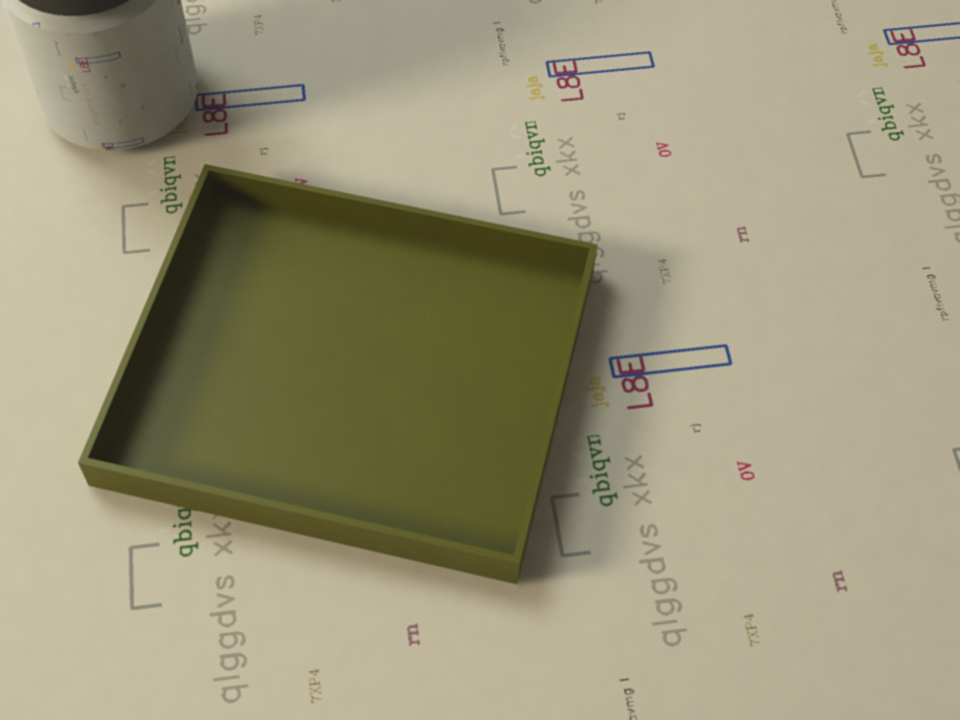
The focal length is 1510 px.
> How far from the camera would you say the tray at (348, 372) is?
Close to 63.7 cm.
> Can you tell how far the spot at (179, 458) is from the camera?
It's 61.5 cm away.
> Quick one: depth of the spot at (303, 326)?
The camera is 64.9 cm from the spot at (303, 326).
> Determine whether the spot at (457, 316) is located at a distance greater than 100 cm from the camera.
No
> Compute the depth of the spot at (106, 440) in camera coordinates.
Close to 61.2 cm.
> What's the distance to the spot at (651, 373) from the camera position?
64.3 cm from the camera.
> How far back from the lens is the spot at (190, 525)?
Roughly 60.3 cm from the viewpoint.
